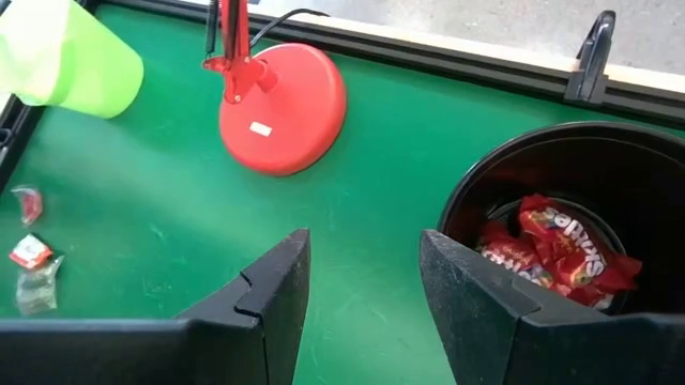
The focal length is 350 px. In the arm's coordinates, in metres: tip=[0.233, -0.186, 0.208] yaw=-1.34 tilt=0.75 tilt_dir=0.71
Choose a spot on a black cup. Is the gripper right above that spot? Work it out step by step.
Black cup: at (557, 170)
Spot straight below the gripper: (451, 277)
Offset right in the image ≈ 0.081 m
Offset up in the image ≈ 0.067 m
Image right, in the arm's axes = (cos(yaw), sin(yaw)) = (cos(-1.34), sin(-1.34)) = (0.229, -0.973)
Image up, in the arm's axes = (-sin(yaw), cos(yaw)) = (0.973, 0.229)
Move = offset right * image right + offset up * image up = 0.081 * (0.229, -0.973) + 0.067 * (0.973, 0.229) = (0.084, -0.063) m
Target = tip + move = (0.233, -0.186) + (0.084, -0.063) = (0.317, -0.249) m
Length of the move = sqrt(0.084^2 + (-0.063)^2) = 0.105 m
Lined up (within 0.02 m)? 0.105 >= 0.02, so no
